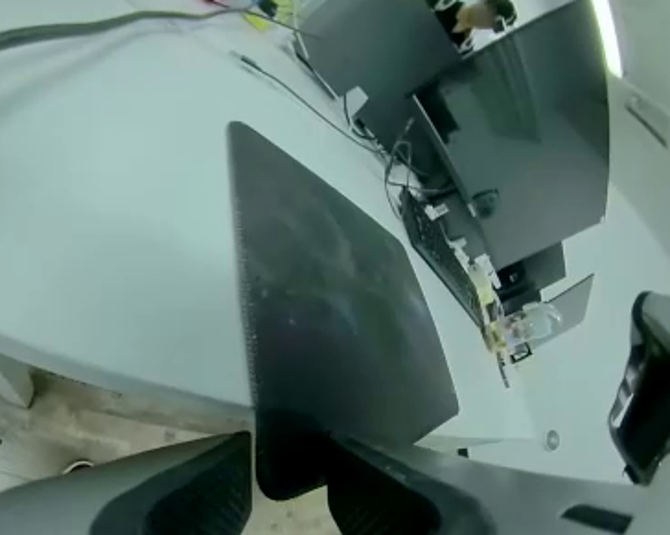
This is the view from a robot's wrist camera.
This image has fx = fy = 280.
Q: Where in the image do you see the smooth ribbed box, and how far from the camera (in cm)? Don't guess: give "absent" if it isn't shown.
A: absent
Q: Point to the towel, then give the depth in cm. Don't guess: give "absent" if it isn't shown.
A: absent
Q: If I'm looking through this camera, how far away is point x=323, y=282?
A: I'd say 16.4cm.
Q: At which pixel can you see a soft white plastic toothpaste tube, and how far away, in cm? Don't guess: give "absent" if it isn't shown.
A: absent
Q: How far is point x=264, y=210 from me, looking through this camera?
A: That's 15.1cm.
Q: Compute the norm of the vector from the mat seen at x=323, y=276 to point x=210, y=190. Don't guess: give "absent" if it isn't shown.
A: Looks like 8.0cm.
